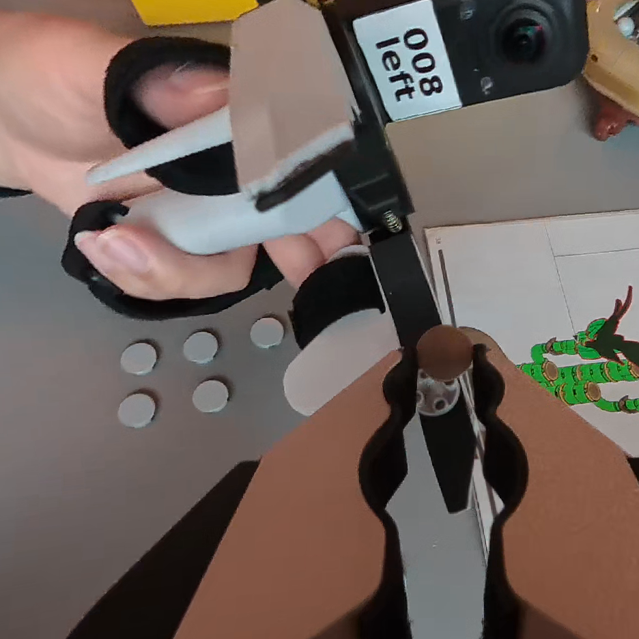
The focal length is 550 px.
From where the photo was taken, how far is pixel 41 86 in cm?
18.9

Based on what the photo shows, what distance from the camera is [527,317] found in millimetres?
277

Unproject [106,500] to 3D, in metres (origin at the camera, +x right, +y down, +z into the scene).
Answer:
(-0.089, 0.082, 0.261)

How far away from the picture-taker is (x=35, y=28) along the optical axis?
0.19 metres

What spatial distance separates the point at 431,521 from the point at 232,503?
16.9 centimetres

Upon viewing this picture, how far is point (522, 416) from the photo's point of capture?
9.9 cm

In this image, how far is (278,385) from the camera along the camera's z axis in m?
0.28

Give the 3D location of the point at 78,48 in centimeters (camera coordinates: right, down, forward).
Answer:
(-5.9, -6.9, 17.9)

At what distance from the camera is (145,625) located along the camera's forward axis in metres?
0.07

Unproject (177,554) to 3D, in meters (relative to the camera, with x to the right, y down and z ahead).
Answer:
(-0.019, 0.034, 0.081)

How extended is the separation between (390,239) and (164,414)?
148 millimetres

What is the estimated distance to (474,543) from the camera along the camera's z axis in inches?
8.85

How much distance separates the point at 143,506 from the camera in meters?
0.26

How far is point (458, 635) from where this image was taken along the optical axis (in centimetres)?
20.7
